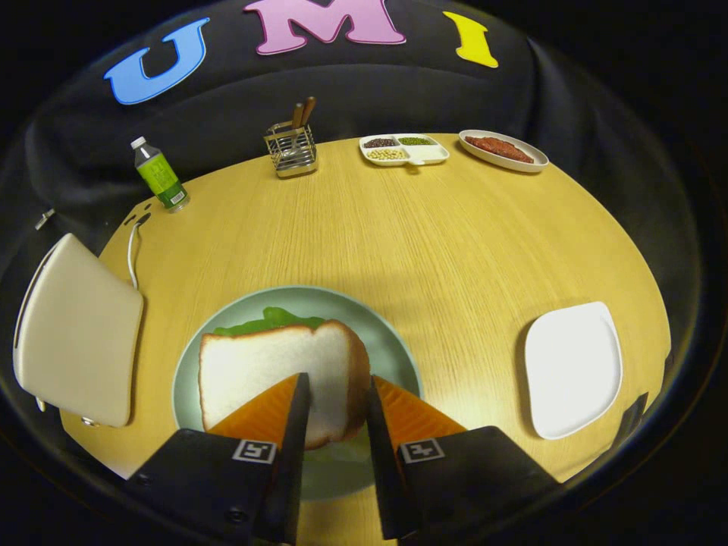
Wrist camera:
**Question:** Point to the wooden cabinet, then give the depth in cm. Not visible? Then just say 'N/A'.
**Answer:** N/A

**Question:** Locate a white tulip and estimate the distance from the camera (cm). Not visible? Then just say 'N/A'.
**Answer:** N/A

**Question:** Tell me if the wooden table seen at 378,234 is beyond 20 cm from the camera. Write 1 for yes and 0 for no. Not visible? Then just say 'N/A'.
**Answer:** 1

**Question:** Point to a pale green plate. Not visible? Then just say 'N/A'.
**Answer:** 394,341

